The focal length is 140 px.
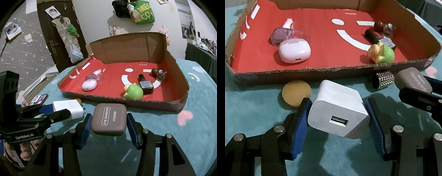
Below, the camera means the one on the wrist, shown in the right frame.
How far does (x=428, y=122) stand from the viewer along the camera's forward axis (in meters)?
0.189

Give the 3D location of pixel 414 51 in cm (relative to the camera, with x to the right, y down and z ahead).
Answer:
(18.3, -7.7, 27.3)

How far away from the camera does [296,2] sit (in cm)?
32.1

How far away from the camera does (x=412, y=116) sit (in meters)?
0.194

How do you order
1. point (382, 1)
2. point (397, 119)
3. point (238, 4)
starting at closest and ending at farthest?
point (397, 119) < point (382, 1) < point (238, 4)

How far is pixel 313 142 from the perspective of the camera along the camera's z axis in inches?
6.18

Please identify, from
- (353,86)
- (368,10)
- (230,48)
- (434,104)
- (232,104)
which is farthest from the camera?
(368,10)

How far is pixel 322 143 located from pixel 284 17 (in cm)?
29.7

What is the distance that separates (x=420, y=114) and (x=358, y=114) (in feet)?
0.514

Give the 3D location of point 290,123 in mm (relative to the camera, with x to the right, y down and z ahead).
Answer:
(-29, 24, 90)

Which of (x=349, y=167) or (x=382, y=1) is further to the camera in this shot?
(x=382, y=1)

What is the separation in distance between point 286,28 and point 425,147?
27.0cm

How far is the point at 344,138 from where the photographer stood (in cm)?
16.5

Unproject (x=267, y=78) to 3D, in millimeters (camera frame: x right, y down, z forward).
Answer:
(-85, -9, 169)

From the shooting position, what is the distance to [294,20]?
0.301 metres

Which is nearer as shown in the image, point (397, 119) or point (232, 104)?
point (232, 104)

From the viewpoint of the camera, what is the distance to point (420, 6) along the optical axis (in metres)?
0.786

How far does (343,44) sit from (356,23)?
114 mm

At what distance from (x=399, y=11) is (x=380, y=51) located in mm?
177

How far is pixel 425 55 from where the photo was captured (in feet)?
0.829

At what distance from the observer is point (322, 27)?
293 millimetres

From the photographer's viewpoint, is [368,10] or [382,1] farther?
[368,10]

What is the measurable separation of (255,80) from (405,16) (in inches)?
13.56
